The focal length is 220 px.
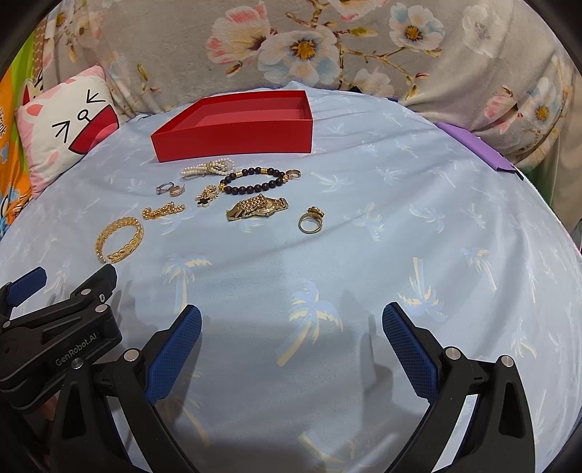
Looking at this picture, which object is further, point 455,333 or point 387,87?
point 387,87

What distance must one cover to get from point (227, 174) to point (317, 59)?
0.483 m

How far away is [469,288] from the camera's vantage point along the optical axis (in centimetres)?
14.3

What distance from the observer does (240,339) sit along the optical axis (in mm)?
124

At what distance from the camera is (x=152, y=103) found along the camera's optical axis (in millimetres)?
509

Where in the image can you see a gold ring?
[310,221]

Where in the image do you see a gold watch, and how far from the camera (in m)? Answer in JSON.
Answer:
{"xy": [257, 207], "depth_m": 0.200}

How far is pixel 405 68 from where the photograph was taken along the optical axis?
429mm

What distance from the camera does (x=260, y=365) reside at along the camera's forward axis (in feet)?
0.371

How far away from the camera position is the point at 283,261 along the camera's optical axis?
6.49 inches

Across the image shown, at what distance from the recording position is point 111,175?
11.30 inches

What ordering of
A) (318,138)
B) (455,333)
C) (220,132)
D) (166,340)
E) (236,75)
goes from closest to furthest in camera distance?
1. (166,340)
2. (455,333)
3. (220,132)
4. (318,138)
5. (236,75)

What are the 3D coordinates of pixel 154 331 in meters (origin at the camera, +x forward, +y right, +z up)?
(0.121, -0.092, -0.058)

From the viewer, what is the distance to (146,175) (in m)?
0.270

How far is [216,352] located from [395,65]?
28.63 inches

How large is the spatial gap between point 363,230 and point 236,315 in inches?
4.86

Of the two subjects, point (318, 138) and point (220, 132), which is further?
point (318, 138)

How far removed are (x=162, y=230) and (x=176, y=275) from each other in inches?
2.41

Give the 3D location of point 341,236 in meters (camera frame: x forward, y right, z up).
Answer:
(0.182, 0.040, 0.007)
